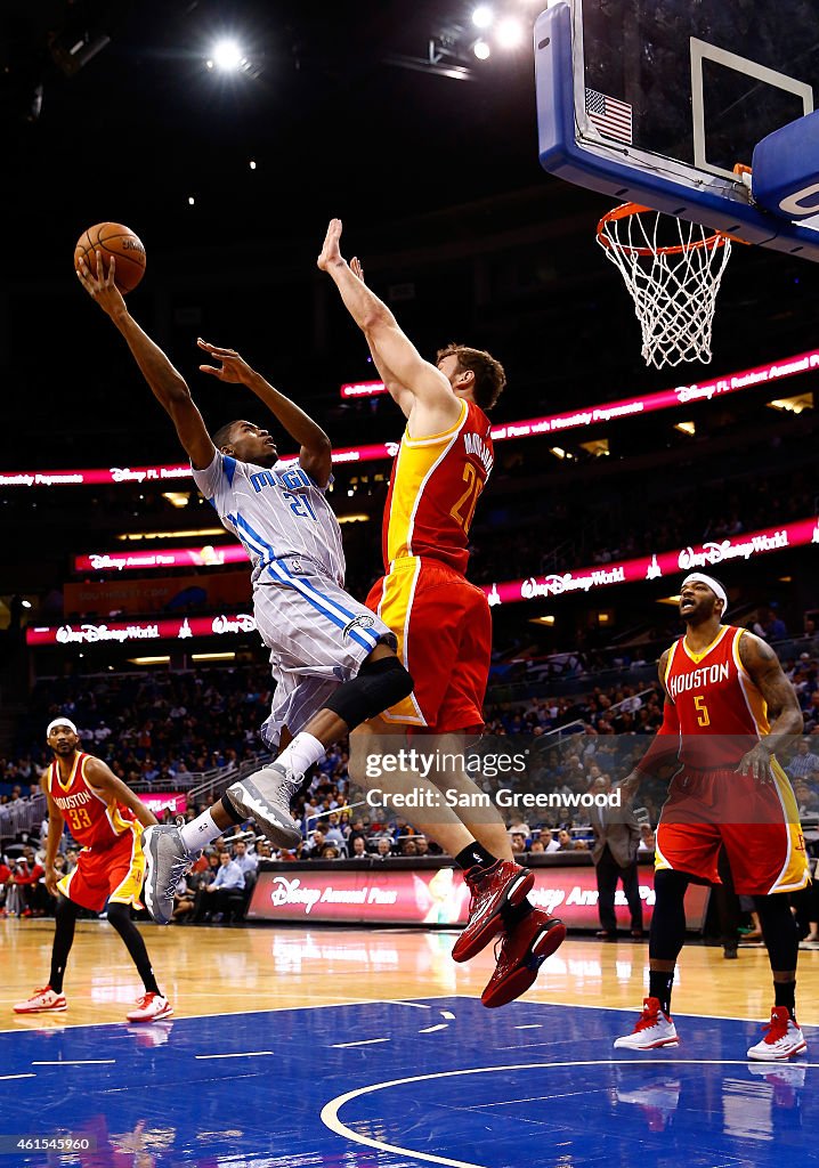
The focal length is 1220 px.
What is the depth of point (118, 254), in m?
4.672
